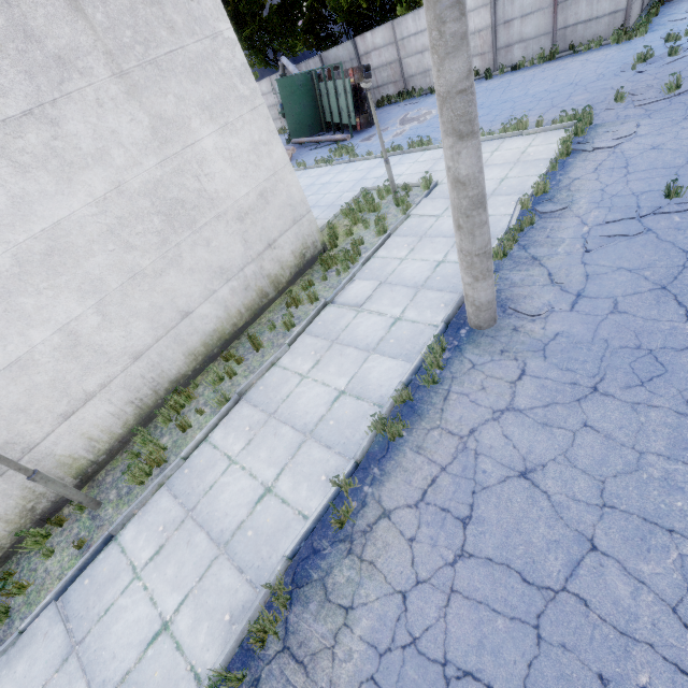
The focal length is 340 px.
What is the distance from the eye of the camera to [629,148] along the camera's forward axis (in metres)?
8.52

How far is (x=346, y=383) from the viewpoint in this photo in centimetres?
633

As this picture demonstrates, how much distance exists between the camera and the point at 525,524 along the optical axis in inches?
152

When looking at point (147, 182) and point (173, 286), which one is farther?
point (173, 286)

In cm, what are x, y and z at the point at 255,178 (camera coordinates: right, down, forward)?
(-211, -392, 818)

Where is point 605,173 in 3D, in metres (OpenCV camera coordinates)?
(6.19, -4.03, 8.13)

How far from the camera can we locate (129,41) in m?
5.90

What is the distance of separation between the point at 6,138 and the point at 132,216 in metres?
1.84

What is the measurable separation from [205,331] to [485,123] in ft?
43.4

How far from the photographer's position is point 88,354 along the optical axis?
6.43 m

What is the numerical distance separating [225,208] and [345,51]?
21492 millimetres

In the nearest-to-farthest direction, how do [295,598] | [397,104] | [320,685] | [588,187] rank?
[320,685] < [295,598] < [588,187] < [397,104]

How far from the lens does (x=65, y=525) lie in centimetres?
632

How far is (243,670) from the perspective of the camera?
12.1 ft

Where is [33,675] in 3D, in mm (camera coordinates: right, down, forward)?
(-4127, 4414, 4578)

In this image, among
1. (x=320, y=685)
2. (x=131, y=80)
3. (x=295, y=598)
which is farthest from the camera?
(x=131, y=80)

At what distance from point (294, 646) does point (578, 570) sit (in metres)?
3.13

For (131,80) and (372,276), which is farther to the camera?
(372,276)

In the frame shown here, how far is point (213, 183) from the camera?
24.5 ft

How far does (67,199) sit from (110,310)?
195 centimetres

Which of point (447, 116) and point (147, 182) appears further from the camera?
point (147, 182)

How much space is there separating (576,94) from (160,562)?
58.6 ft

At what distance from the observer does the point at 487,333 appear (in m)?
5.98
